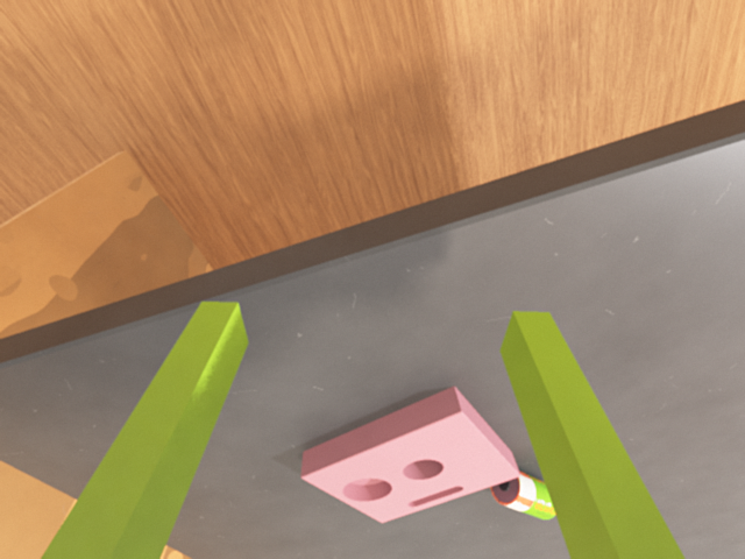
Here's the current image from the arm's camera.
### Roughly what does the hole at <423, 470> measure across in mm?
27

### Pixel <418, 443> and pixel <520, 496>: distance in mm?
104

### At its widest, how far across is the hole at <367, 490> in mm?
34

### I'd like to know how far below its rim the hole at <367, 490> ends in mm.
11

